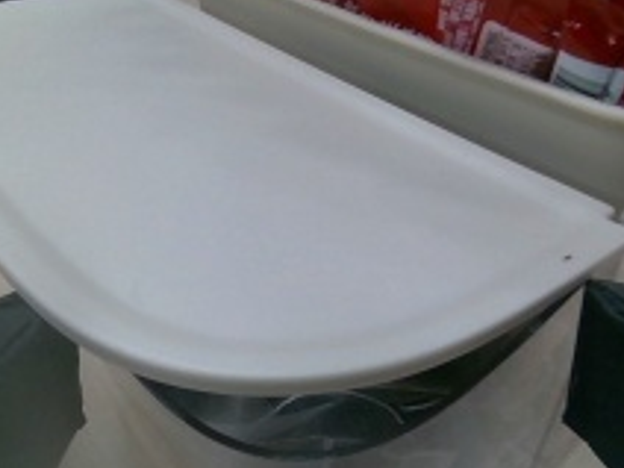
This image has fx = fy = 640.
Please tell me the depth of the spot at pixel (434,457) as seen from the camera. Use centimetres. Digits only.
12.5
Estimate the distance that separates the spot at pixel (593,428) and the cream tray at (531,104). Use centimetres. Digits only.
5.8
How far does the cream tray at (531,104) lie from the point of view of this shot in centimetres? Digits only.
12.0
